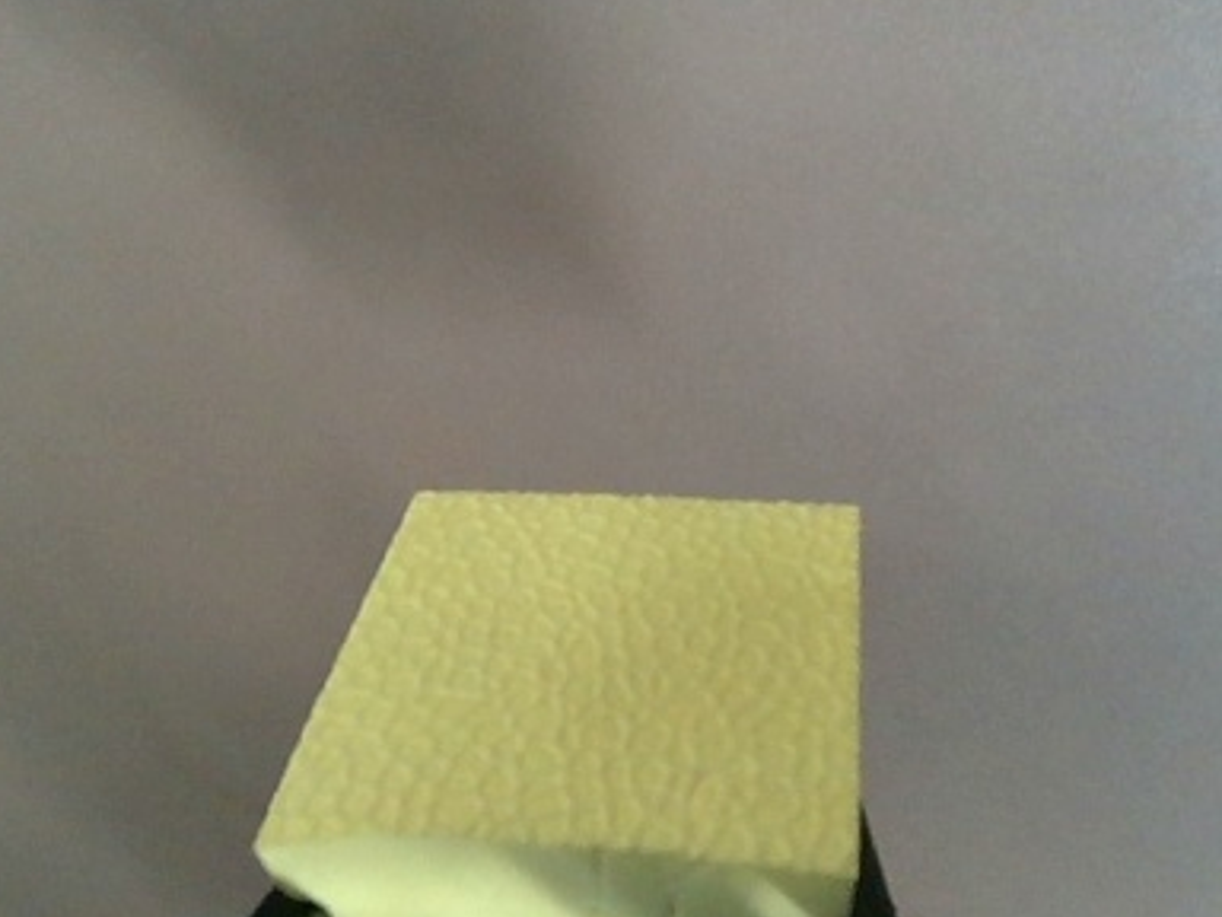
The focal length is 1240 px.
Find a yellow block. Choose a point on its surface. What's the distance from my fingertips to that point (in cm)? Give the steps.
Where the fingertips would meet: at (601, 894), depth ≈ 16.4 cm
Yellow block: at (564, 803), depth ≈ 12.0 cm
Ahead = object depth - fingertip depth = 12.0 - 16.4 = -4.4 cm
Right of the fingertips ≈ -0.1 cm
Down from the fingertips ≈ -2.6 cm
Total distance = sqrt(ahead^2 + right^2 + down^2) = sqrt((-4.4)^2 + (-0.1)^2 + (-2.6)^2) = 5.1 cm
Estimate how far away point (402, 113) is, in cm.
28.7
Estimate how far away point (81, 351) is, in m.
0.329
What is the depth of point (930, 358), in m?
0.298
